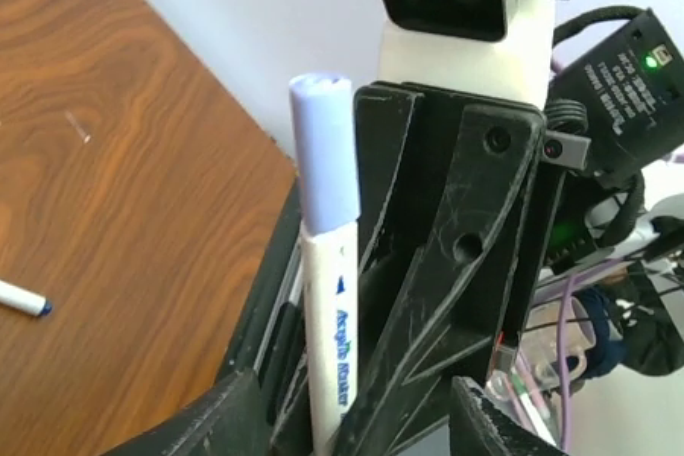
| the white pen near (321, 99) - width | 1.2 cm |
